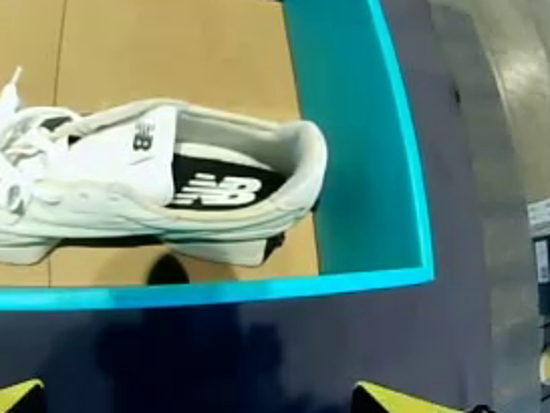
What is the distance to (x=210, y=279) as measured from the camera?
31.3 cm

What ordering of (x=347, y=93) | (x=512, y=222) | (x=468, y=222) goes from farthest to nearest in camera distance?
(x=512, y=222), (x=468, y=222), (x=347, y=93)

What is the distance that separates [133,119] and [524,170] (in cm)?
190.8

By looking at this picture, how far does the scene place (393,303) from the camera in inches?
14.55

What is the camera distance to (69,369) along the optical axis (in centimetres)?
26.7

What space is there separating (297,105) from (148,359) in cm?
24.4

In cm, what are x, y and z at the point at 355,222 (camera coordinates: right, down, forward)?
(5.6, 1.1, 29.1)

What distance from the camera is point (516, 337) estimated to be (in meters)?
0.430

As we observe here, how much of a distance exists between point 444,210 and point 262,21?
256 mm

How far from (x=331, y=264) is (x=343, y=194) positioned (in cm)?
5.5

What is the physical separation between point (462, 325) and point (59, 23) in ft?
1.569

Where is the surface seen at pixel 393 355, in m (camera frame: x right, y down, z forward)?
(0.112, 0.132, 0.360)

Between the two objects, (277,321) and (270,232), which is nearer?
(270,232)

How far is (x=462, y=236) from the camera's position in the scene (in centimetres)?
41.5

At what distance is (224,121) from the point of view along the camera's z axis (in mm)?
247

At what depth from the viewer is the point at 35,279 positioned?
0.879ft

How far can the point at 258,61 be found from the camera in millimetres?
364

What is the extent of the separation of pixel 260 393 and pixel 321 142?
0.203 m

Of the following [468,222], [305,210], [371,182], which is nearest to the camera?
[305,210]

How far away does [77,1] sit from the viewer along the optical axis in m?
0.321

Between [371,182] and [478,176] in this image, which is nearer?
[371,182]

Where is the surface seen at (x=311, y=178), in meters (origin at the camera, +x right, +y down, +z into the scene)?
(0.020, -0.015, 0.229)

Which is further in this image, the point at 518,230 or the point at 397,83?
the point at 518,230
